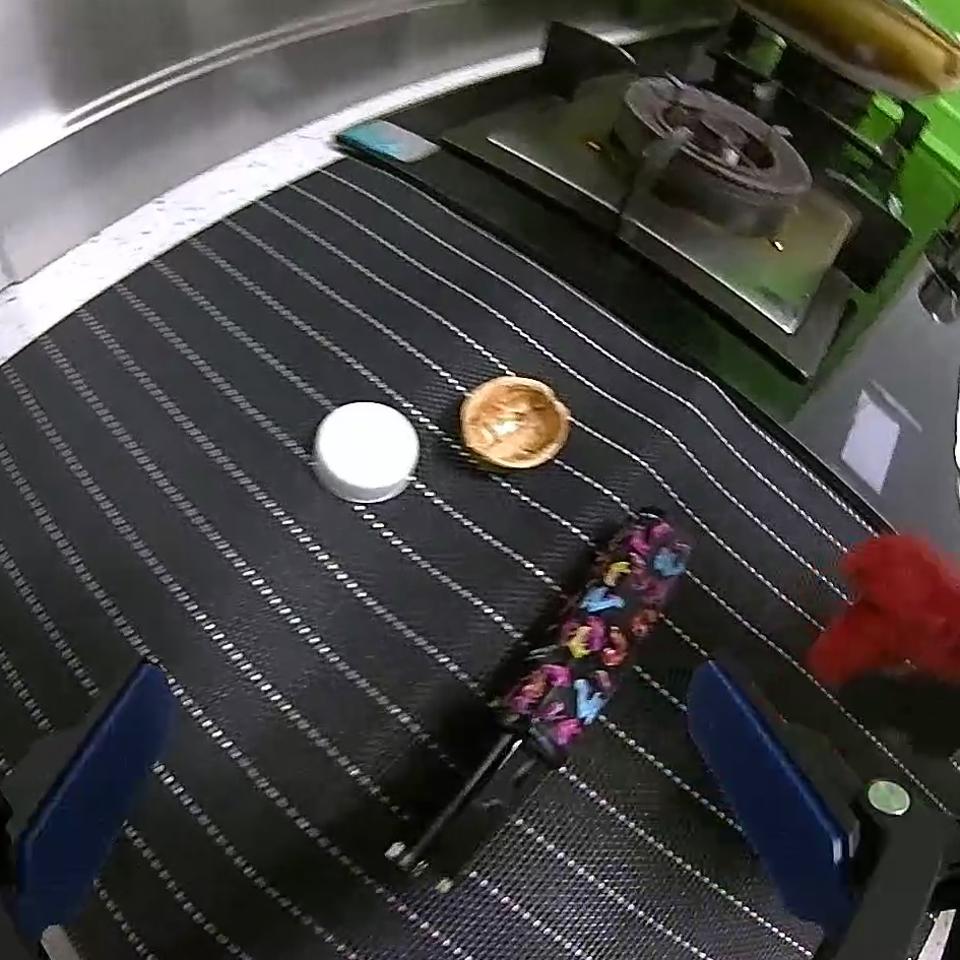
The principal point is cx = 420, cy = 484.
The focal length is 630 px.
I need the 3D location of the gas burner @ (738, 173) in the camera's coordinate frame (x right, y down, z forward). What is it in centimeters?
[16.0, -16.5, 26.6]
